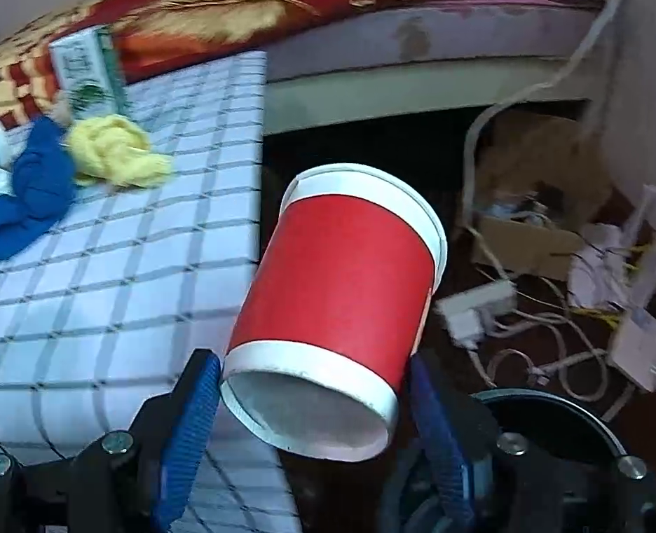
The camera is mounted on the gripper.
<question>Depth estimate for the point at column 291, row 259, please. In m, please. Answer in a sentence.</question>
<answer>I'd say 0.128m.</answer>
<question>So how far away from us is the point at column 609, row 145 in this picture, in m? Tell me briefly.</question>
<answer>Close to 0.814m.</answer>
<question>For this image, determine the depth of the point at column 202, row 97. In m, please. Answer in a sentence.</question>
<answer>That's 0.467m.</answer>
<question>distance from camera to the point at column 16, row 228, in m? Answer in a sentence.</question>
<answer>It's roughly 0.298m from the lens.</answer>
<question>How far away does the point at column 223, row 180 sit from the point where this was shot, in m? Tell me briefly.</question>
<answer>About 0.321m.</answer>
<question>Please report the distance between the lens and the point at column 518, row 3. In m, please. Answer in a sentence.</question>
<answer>That's 0.605m.</answer>
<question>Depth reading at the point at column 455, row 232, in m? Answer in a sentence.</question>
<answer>I'd say 0.844m.</answer>
